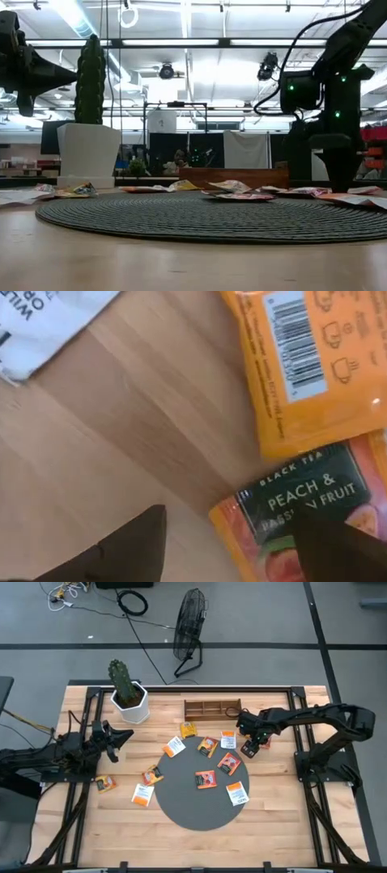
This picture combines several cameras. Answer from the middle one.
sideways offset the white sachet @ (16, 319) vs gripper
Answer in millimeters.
Left 63 mm
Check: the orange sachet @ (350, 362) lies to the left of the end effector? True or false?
False
